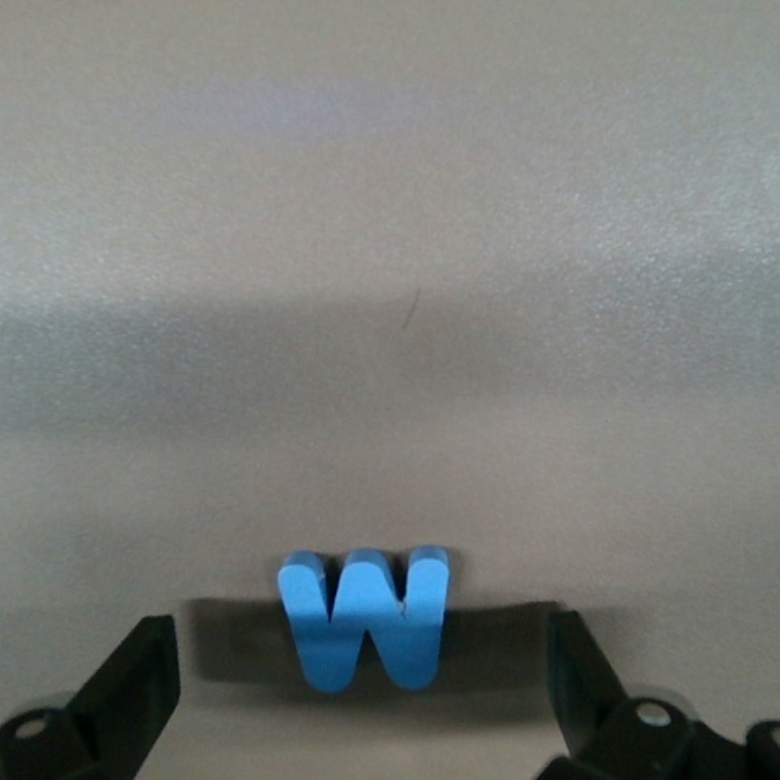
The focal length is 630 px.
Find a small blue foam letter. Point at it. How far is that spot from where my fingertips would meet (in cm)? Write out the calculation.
Where the fingertips would meet: at (363, 621), depth ≈ 16.4 cm
Small blue foam letter: at (403, 629), depth ≈ 14.2 cm
Ahead = object depth - fingertip depth = 14.2 - 16.4 = -2.2 cm
Right of the fingertips ≈ 1.1 cm
Down from the fingertips ≈ -0.6 cm
Total distance = √(ahead² + right² + down²) = √((-2.2)² + 1.1² + (-0.6)²) = 2.5 cm
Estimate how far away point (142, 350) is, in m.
0.145
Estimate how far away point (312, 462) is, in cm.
14.6
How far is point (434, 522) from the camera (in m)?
0.147
